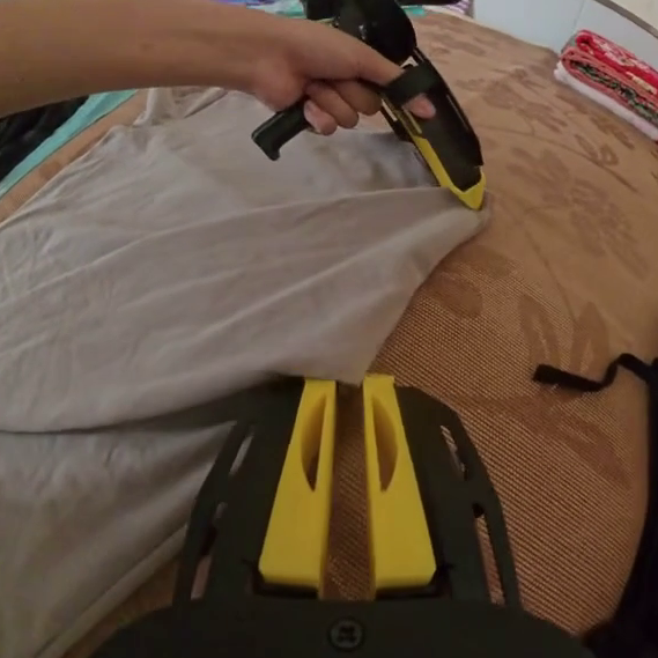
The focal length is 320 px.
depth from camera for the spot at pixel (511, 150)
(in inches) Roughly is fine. 15 in
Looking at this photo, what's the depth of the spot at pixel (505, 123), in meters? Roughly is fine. 0.44 m
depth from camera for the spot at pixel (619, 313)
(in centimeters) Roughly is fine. 25 cm
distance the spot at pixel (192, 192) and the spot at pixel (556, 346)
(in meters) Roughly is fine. 0.37 m
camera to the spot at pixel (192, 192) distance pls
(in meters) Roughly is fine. 0.30 m
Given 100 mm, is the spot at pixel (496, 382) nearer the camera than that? No
